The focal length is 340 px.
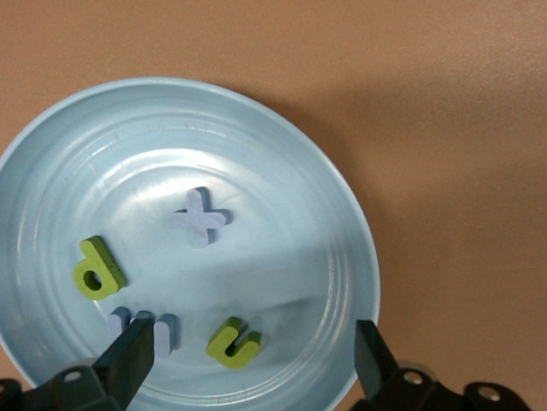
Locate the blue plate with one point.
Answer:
(343, 222)

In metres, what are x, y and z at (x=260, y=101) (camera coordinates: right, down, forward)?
(-0.006, -0.051, 0.167)

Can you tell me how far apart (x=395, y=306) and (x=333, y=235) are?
57 mm

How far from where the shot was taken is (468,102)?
158mm

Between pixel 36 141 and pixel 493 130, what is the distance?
214 millimetres

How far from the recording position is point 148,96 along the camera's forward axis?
153mm

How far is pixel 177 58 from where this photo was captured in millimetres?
167

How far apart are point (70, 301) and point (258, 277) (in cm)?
11.0

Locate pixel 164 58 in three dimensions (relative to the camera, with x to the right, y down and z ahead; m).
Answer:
(-0.053, -0.072, 0.168)

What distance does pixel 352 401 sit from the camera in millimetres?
200

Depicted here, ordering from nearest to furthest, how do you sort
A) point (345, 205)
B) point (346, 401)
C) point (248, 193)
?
point (345, 205) < point (248, 193) < point (346, 401)

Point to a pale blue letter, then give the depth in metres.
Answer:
[163,336], 0.187 metres

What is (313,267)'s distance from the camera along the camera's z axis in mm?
176

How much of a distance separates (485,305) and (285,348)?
0.109 metres

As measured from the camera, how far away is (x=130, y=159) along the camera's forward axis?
17.4cm

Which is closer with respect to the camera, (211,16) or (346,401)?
(211,16)

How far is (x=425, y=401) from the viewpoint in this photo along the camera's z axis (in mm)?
93

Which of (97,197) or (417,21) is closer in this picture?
(417,21)

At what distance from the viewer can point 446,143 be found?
16.3 cm
